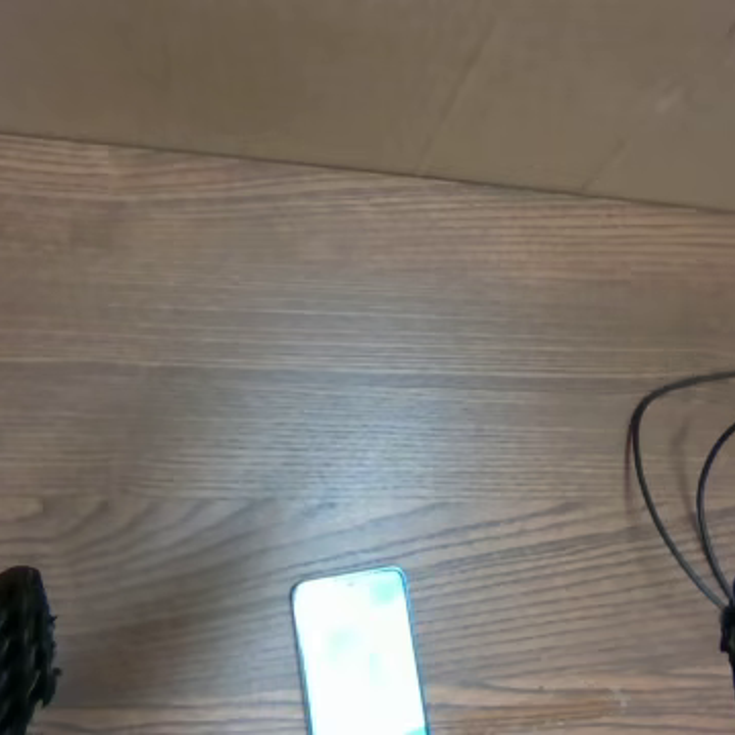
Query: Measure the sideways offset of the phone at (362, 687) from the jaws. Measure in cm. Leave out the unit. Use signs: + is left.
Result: +0.6
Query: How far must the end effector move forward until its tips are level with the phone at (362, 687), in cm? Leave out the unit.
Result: 21.9
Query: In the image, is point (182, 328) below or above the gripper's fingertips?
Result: above
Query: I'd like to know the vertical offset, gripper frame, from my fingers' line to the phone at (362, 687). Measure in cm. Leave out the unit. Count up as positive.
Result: -29.6
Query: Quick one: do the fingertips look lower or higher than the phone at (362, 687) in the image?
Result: higher
